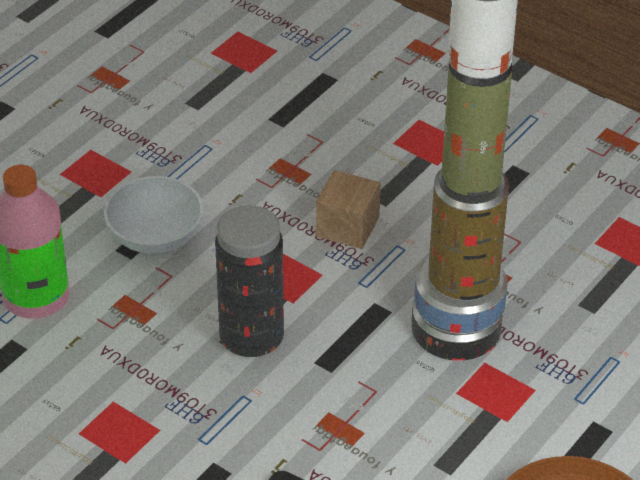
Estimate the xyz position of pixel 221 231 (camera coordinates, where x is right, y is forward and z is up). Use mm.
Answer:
(-88, 1743, 8)

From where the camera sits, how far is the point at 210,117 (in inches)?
81.71

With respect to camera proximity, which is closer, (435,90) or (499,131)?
(499,131)

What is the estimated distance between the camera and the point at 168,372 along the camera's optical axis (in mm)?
1821

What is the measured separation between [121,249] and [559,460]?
500mm

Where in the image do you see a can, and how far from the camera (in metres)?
(475, 132), 1.654 metres

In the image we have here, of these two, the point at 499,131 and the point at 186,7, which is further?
the point at 186,7

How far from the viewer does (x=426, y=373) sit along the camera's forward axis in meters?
1.822

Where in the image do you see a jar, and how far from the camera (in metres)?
(250, 281), 1.756 metres

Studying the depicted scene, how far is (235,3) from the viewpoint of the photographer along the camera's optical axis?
2.214 m

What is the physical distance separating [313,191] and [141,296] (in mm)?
222

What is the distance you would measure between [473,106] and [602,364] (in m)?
0.330

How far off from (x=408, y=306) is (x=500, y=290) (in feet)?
0.380

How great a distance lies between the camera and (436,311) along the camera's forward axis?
179.4 cm

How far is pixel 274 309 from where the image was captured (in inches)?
70.70

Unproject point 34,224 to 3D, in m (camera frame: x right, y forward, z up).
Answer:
(-0.261, 1.792, 0.014)

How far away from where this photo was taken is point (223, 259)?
1.750 metres

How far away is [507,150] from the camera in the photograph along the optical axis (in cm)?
204.1

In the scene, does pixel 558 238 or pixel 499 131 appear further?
pixel 558 238
